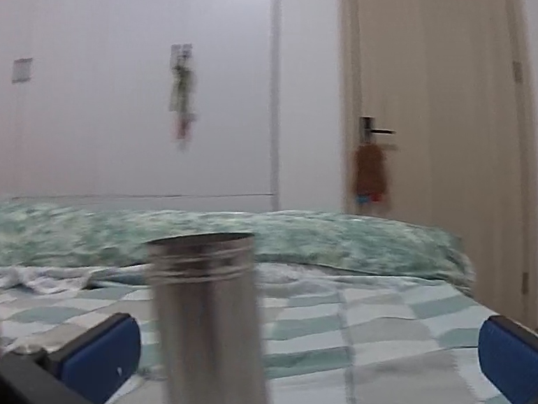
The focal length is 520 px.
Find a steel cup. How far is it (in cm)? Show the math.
Pixel: (213, 342)
Opposite edges: (161, 356), (263, 345)
Size in the image = √((263 − 161)² + (356 − 345)²) = 103 px
True size ≈ 5.6 cm
Distance = focal length × true size ÷ size in the image = 520 × 5.6 ÷ 103 = 28.3 cm
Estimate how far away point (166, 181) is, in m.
2.27
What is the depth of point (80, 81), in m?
2.28
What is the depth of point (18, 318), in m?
0.66
